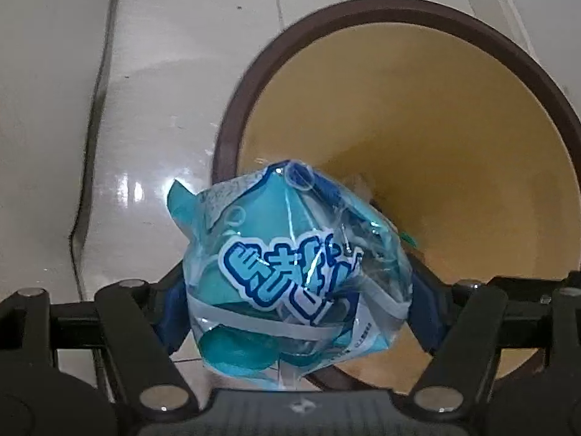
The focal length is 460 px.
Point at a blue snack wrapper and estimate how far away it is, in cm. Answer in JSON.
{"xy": [290, 264], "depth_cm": 11.2}
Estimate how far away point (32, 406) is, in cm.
5.2
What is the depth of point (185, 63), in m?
0.523
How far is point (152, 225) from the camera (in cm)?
44.9
